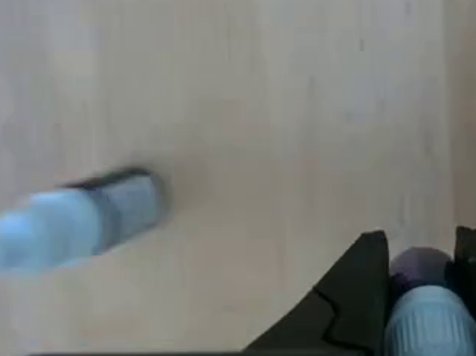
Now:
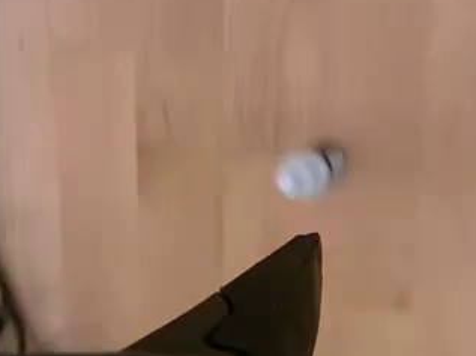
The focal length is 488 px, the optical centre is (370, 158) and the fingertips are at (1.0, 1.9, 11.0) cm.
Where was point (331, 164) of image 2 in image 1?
[113, 207]
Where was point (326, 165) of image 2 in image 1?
[101, 211]
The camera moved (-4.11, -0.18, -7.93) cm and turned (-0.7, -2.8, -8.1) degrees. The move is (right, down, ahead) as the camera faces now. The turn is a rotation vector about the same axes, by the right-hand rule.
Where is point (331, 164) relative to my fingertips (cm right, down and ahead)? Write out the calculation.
Match in image 1: (113, 207)
Lens distortion: small
Without the rotation = (113, 207) rotated by (0.7, 2.8, 8.1) degrees = (139, 166)
Disparity in x = 139 − 331 = -192 px
Pixels from centre = 139 − 370 = -231 px
Depth = (focal length × move right − pixels from centre × move ahead) ÷ disparity = (488 × (-4.11) − (-231) × (-7.93)) ÷ (-192) = (-2005.68 − 1831.83) ÷ (-192) = -3837.51 ÷ (-192) = 20.0 cm
Right of the camera = (x − centre x) × depth ÷ focal length = (331 − 370) × 20.0 ÷ 488 = -1.6 cm
Down from the camera = (y − centre y) × depth ÷ focal length = (164 − 158) × 20.0 ÷ 488 = 0.2 cm
From the fingertips = (right, down, depth) − fingertips = (-1.6, 0.2, 20.0) − (1.0, 1.9, 11.0) = (-2.6, -1.7, 9.0) cm
If I closed now, would that point be between the fingertips? no
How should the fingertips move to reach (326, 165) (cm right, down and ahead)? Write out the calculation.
Match in image 1: (101, 211)
Lens distortion: small
Without the rotation = (101, 211) rotated by (0.7, 2.8, 8.1) degrees = (127, 168)
Disparity in x = 127 − 326 = -199 px
Pixels from centre = 127 − 370 = -243 px
Depth = (focal length × move right − pixels from centre × move ahead) ÷ disparity = (488 × (-4.11) − (-243) × (-7.93)) ÷ (-199) = (-2005.68 − 1926.99) ÷ (-199) = -3932.67 ÷ (-199) = 19.8 cm
Right of the camera = (x − centre x) × depth ÷ focal length = (326 − 370) × 19.8 ÷ 488 = -1.8 cm
Down from the camera = (y − centre y) × depth ÷ focal length = (165 − 158) × 19.8 ÷ 488 = 0.3 cm
From the fingertips = (right, down, depth) − fingertips = (-1.8, 0.3, 19.8) − (1.0, 1.9, 11.0) = (-2.8, -1.6, 8.8) cm
If I closed now, would that point be between the fingertips? no
